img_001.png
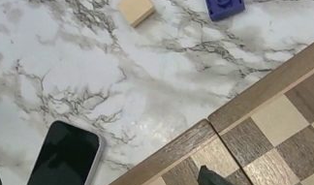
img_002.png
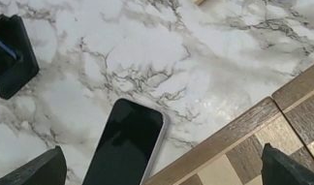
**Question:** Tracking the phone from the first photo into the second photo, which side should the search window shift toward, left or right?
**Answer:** right

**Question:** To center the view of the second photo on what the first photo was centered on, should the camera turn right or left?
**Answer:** right

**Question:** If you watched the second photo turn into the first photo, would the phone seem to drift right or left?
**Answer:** left

